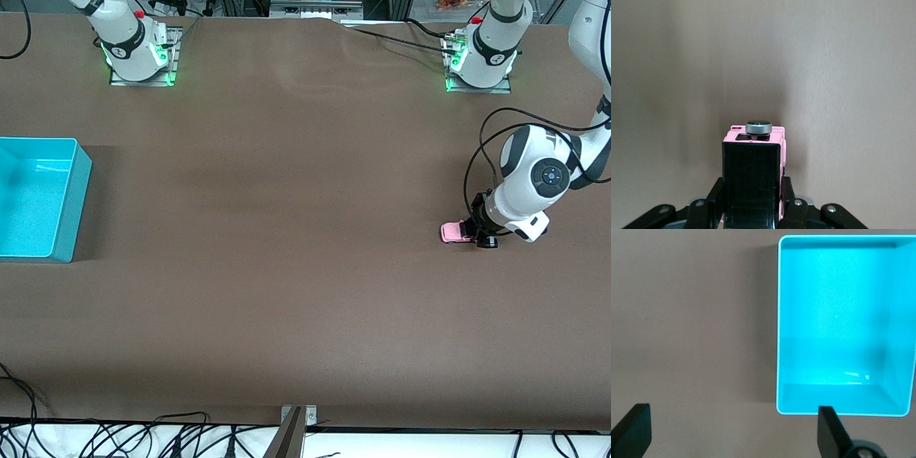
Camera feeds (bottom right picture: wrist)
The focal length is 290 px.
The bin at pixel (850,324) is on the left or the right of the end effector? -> Looks like right.
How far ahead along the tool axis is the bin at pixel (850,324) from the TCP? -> 39.6 centimeters more.
